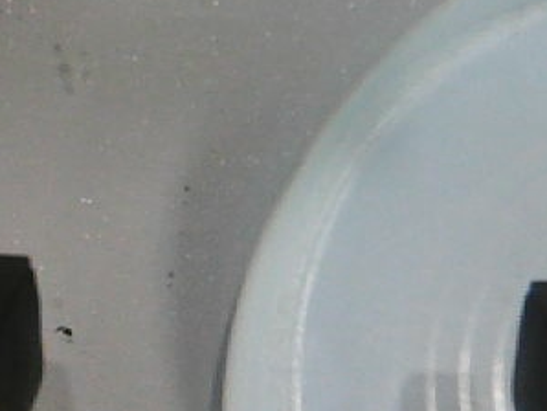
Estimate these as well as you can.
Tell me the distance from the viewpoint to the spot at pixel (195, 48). 0.178 m
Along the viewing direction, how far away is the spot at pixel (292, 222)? 0.185 m
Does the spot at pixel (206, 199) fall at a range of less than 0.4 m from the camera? yes
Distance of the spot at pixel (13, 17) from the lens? 0.175 m
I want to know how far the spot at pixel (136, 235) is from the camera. 0.183 m
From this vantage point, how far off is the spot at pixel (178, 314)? 0.186 m
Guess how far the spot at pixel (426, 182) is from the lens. 0.185 m
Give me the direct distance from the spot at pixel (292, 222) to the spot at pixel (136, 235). 0.032 m
